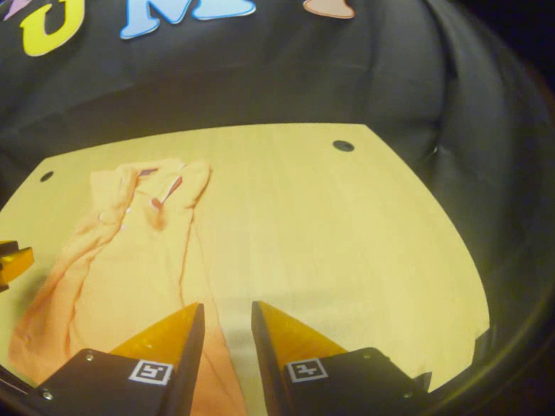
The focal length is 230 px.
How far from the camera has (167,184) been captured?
39.2 centimetres

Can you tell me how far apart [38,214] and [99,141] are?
36.0 centimetres

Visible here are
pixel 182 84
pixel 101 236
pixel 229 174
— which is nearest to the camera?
pixel 101 236

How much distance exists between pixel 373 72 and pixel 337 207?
1.701 feet

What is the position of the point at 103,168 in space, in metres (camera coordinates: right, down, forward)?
(-0.441, -0.119, 0.456)

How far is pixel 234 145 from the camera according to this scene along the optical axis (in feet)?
1.78

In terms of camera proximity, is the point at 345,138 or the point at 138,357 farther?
the point at 345,138

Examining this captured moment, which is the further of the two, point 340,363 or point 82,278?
point 82,278

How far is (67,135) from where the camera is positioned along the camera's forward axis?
0.48m

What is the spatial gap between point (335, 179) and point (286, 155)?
0.14 m

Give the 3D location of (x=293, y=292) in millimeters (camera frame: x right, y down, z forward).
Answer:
(23, 116, 263)

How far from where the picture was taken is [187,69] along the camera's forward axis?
18.26 inches

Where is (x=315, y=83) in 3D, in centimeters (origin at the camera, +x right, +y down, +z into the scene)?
(12.7, -39.6, 55.9)

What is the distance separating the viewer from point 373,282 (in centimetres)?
27.2

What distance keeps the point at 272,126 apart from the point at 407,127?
453 mm

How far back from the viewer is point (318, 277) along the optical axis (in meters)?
0.28

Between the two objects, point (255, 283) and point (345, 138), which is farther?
point (345, 138)

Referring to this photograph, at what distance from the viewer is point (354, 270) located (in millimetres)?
287

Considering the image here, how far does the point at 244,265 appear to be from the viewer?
28.9 cm

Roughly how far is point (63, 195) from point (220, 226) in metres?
0.43

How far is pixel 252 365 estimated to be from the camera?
0.622ft

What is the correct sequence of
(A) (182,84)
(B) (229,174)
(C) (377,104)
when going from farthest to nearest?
(C) (377,104)
(A) (182,84)
(B) (229,174)

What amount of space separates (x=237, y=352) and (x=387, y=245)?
10.33 inches
